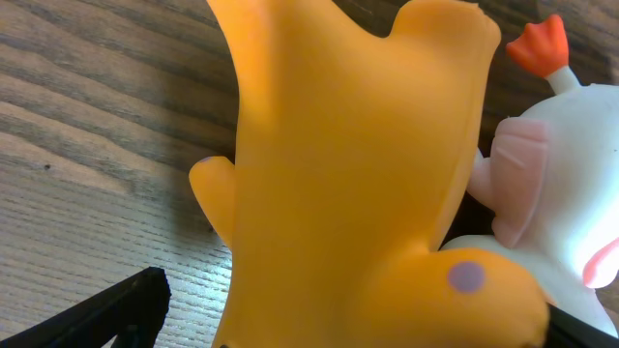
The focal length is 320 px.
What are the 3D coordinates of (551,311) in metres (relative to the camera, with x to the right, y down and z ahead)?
(0.051, 0.029, 0.066)

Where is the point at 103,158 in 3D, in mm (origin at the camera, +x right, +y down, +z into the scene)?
(-80, -6, 119)

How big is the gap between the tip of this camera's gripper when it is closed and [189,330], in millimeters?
74

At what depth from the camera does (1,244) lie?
0.123 metres

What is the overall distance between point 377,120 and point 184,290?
4.35 inches

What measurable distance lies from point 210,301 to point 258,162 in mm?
84

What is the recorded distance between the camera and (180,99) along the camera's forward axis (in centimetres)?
11.7

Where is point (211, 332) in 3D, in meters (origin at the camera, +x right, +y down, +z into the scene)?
(-0.044, 0.069, 0.136)

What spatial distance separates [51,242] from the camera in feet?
0.407

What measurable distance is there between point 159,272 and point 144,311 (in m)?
0.012

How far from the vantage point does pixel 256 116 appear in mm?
78

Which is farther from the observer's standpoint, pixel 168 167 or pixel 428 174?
pixel 168 167

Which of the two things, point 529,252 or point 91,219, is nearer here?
point 529,252

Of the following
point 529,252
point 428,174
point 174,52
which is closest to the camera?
point 428,174

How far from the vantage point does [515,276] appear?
60mm

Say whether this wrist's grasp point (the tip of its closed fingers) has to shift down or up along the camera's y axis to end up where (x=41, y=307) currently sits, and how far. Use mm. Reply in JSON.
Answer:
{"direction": "down", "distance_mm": 21}

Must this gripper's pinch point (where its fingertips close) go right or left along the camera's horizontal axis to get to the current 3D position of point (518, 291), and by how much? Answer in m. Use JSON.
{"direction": "right", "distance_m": 0.041}

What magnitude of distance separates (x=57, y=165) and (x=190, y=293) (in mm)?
72

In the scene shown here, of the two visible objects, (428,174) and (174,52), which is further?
(174,52)

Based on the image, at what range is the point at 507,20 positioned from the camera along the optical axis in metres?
0.117

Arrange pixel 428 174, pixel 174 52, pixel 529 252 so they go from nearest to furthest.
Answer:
1. pixel 428 174
2. pixel 529 252
3. pixel 174 52

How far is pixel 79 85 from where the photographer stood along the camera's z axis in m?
0.114

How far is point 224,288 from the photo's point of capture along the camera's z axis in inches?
5.23

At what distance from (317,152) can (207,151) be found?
6.4cm

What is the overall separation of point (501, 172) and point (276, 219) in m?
0.067

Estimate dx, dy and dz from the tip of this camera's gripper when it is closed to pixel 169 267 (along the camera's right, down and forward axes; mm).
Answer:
(-58, 4, 34)

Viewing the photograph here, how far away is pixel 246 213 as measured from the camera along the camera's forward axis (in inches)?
3.26
